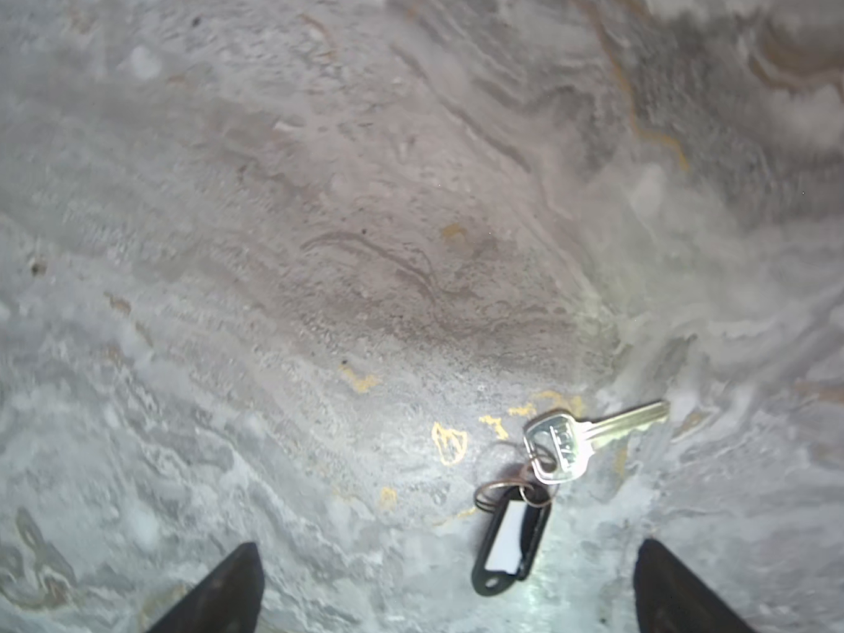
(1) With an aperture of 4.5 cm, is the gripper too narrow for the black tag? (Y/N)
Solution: N.
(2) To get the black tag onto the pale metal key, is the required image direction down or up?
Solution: up
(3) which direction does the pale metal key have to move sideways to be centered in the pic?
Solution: left
